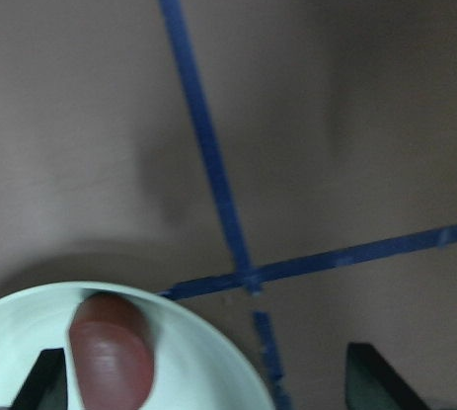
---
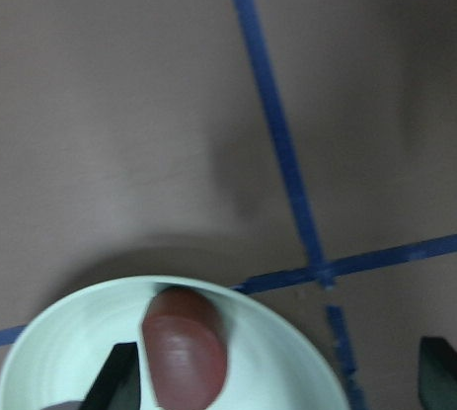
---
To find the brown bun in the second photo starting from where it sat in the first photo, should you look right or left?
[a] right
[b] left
[a] right
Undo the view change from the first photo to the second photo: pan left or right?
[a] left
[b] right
[b] right
